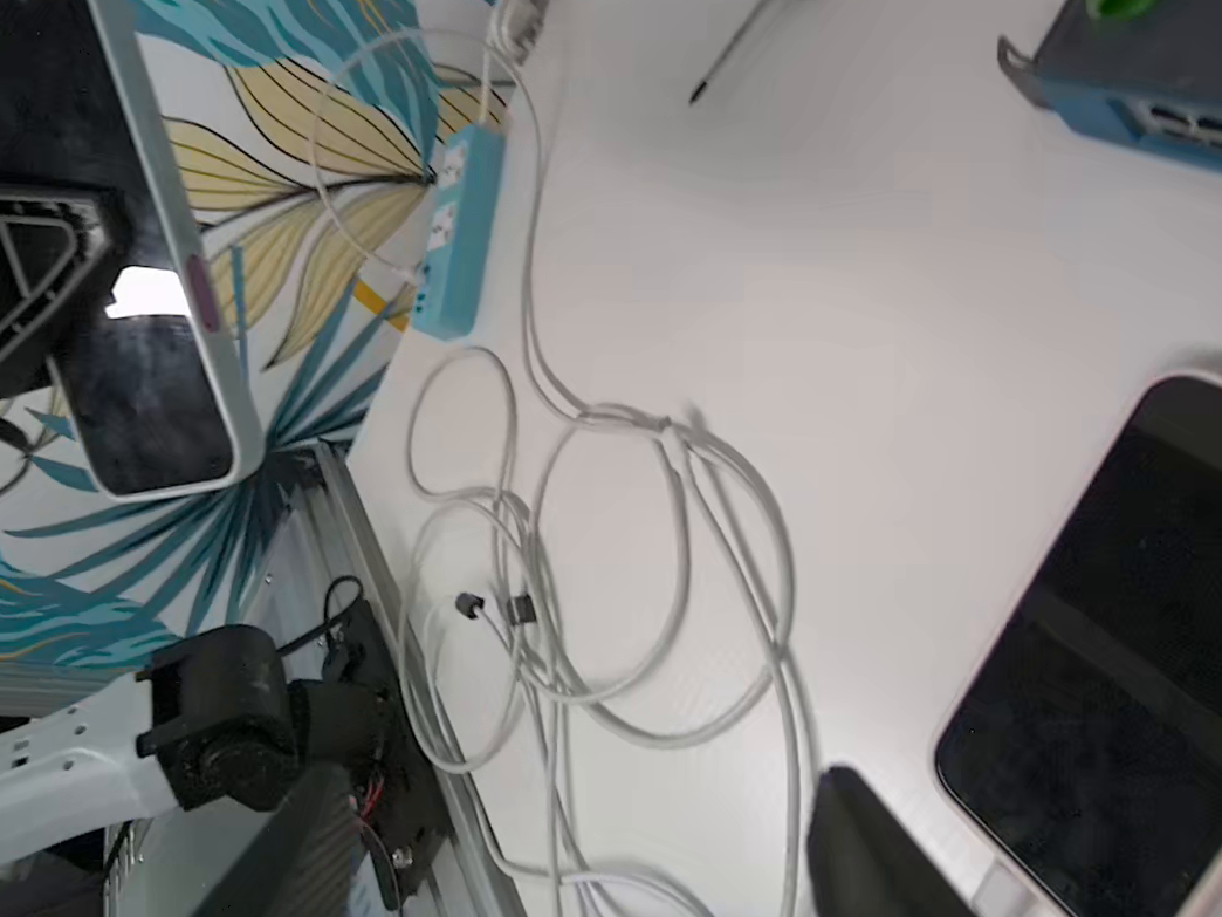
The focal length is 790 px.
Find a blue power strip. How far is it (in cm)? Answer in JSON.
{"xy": [450, 292], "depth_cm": 60.0}
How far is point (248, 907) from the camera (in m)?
0.072
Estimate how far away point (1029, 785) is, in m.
0.244
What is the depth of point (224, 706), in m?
0.451
